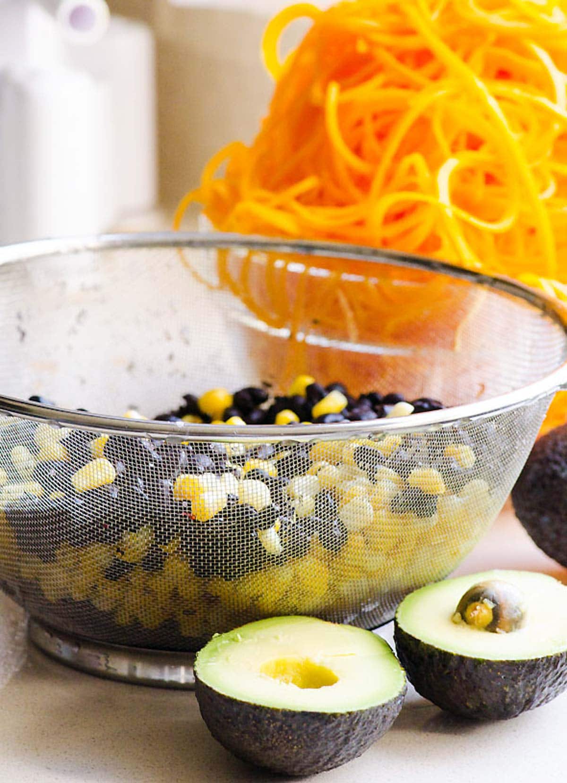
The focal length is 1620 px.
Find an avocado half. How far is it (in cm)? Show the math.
Pixel: (298, 693)
Endpoints: (195, 690), (403, 693)
Size in the image = √((403 − 195)² + (693 − 690)²) = 208 px
Physical size ≈ 7.6 cm
Depth = focal length × physical size / size in the image = 1620 × 7.6 / 208 = 59.2 cm
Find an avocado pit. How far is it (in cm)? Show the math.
Pixel: (492, 607)
Endpoints: (456, 609), (524, 606)
Size in the image = √((524 − 456)² + (609 − 606)²) = 68 px
Physical size ≈ 2.7 cm
Depth = focal length × physical size / size in the image = 1620 × 2.7 / 68 = 64.3 cm
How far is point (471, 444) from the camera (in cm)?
66.4
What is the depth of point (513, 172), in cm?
82.7
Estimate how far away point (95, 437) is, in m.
0.625
